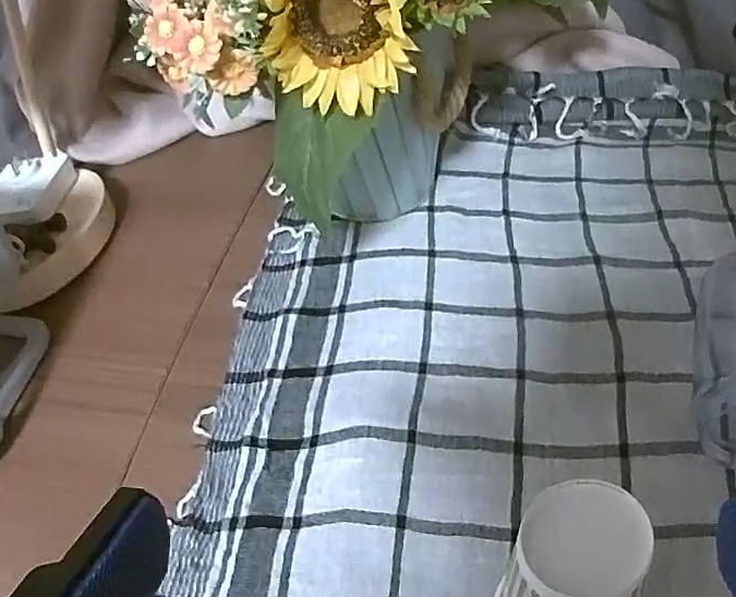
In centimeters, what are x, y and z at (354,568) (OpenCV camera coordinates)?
(-0.9, 14.0, 33.0)

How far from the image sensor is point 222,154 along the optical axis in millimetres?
663

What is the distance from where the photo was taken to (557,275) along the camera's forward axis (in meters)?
0.46

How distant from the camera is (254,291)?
49.6cm

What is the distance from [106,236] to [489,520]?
420 millimetres

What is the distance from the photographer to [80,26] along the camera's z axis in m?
0.64

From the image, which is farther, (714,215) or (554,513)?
(714,215)

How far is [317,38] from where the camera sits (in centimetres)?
35.6

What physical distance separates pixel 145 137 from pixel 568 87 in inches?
17.35

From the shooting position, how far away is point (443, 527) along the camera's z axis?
1.109ft

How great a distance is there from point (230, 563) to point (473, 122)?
1.406ft

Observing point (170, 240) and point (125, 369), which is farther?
point (170, 240)

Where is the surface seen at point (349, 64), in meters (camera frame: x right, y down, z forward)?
(-0.012, -0.132, 0.364)

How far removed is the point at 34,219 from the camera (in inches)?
21.80

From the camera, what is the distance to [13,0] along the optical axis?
538 millimetres

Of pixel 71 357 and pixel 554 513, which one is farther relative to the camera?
pixel 71 357

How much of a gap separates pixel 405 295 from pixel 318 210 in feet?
0.30

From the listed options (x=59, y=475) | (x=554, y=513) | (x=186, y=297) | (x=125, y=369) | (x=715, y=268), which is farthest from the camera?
(x=186, y=297)

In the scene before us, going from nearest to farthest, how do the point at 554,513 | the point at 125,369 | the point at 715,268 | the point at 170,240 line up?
1. the point at 554,513
2. the point at 715,268
3. the point at 125,369
4. the point at 170,240

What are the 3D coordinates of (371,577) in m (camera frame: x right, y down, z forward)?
(-0.001, 0.143, 0.324)

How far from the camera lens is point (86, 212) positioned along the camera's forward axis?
22.36 inches

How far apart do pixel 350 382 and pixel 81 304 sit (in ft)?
0.86

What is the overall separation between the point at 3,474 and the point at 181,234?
25.8 cm
